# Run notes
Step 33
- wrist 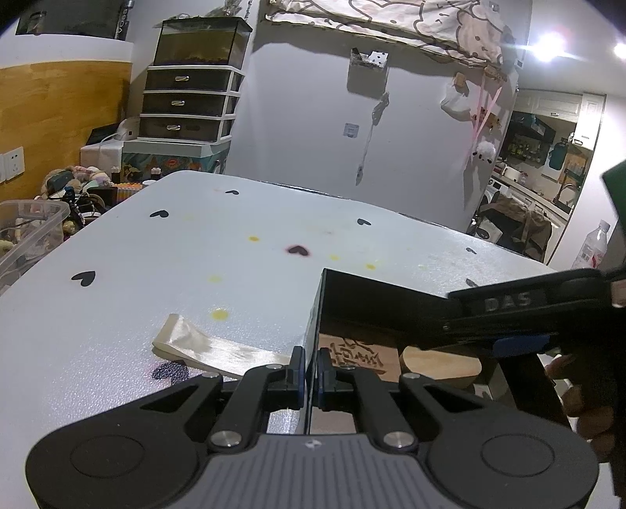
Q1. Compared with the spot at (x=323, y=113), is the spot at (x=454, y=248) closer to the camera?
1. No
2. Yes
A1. 2. Yes

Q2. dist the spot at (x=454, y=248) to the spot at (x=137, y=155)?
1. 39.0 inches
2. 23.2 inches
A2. 1. 39.0 inches

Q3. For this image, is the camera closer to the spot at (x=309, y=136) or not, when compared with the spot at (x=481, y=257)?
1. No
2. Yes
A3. 1. No

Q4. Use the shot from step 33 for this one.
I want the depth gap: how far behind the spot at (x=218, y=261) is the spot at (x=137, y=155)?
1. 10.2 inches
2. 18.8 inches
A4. 2. 18.8 inches

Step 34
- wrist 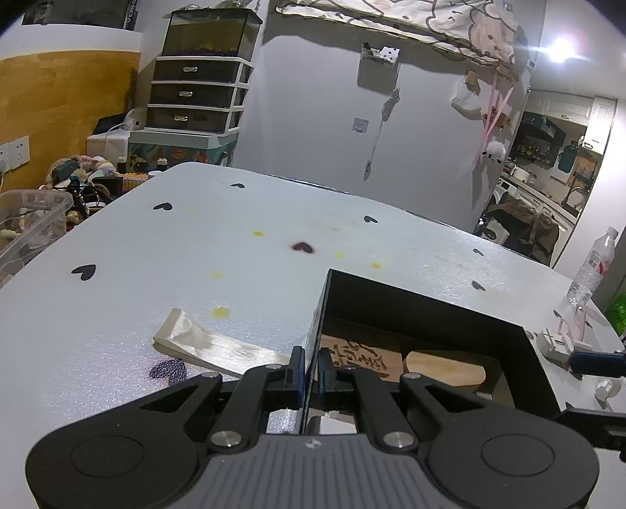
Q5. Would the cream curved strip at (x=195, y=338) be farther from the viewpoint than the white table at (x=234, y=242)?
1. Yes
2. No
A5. 2. No

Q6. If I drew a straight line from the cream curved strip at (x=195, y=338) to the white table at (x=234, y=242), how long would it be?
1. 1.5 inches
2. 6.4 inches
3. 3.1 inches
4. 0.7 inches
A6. 2. 6.4 inches

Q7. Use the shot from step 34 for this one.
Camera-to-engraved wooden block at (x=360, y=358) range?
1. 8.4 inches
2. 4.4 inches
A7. 1. 8.4 inches

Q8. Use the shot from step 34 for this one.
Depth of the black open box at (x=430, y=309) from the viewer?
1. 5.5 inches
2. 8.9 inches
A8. 2. 8.9 inches

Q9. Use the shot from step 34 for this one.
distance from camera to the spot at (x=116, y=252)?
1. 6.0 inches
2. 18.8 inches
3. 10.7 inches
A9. 3. 10.7 inches

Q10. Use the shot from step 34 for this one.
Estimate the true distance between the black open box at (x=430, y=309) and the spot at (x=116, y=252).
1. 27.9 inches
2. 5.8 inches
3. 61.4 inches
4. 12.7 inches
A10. 4. 12.7 inches

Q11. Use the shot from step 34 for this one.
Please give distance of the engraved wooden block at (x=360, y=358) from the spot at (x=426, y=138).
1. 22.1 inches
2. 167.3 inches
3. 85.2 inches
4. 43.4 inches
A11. 4. 43.4 inches

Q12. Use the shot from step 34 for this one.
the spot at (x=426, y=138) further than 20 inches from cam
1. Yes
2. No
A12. 1. Yes

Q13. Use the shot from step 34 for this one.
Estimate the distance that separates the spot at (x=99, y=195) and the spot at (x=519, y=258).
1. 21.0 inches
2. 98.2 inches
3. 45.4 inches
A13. 3. 45.4 inches

